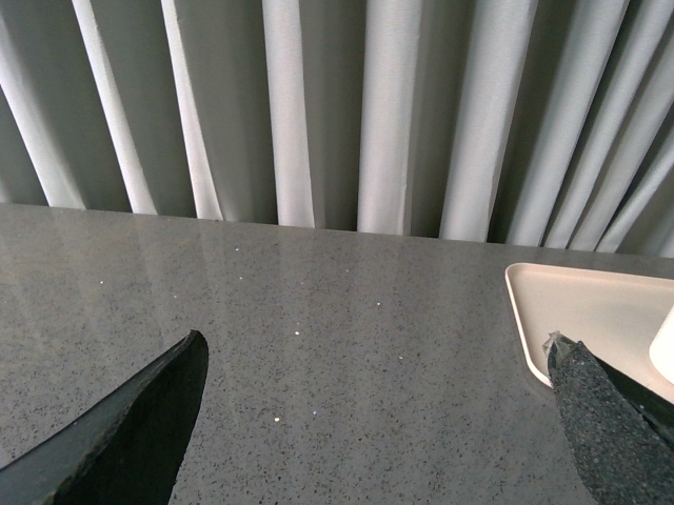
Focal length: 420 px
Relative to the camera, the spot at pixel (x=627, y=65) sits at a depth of 0.48 m.
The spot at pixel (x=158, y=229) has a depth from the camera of 0.68 m.
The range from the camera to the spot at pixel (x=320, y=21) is 0.52 m.
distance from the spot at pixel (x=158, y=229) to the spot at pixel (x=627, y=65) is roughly 0.68 m
